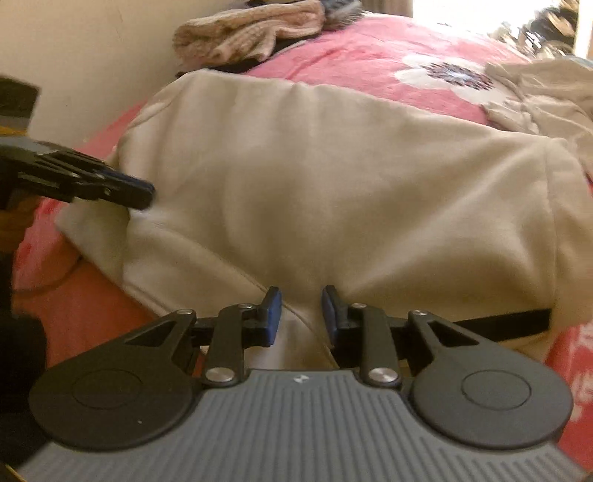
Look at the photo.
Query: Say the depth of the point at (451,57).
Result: around 16.5 inches
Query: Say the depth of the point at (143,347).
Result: around 2.4 inches
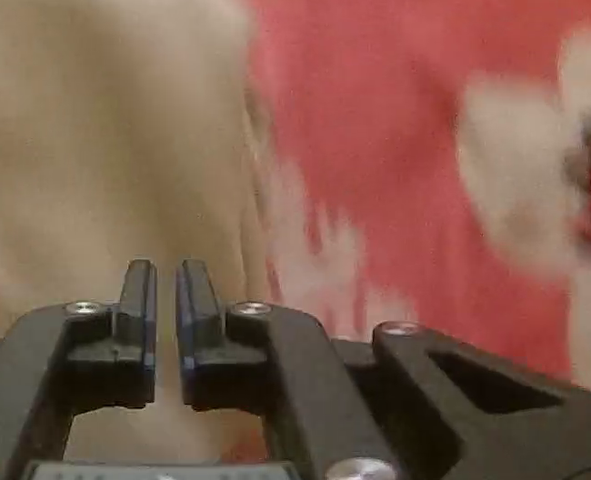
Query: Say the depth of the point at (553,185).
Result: around 10.2 inches
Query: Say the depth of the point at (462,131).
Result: around 10.6 inches
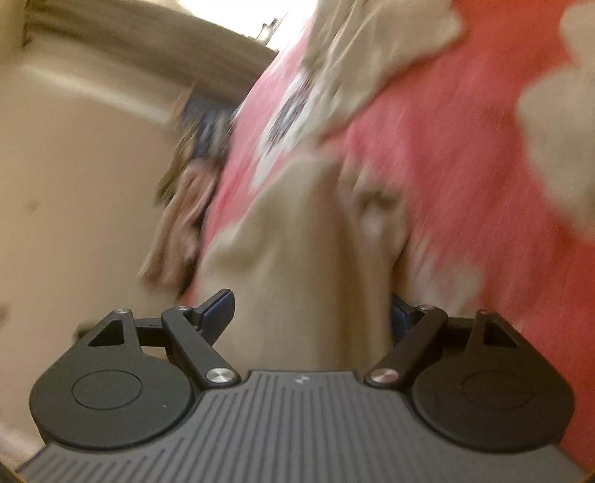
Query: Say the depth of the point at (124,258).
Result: around 50.8 inches
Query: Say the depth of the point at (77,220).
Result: around 46.6 inches
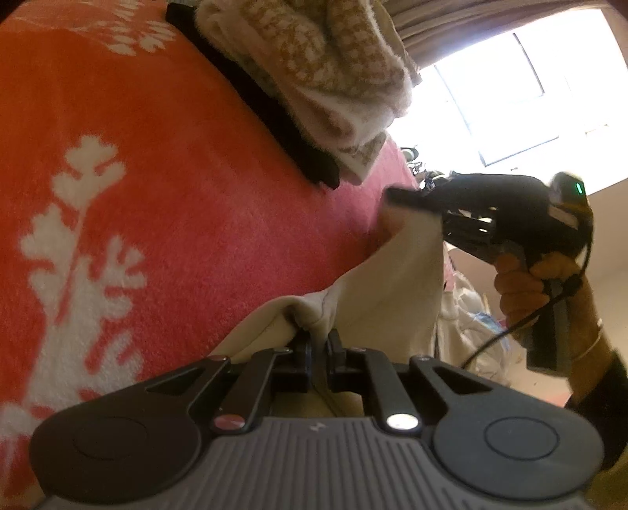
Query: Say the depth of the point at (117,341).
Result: around 3.0 inches
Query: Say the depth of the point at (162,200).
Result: around 4.3 inches
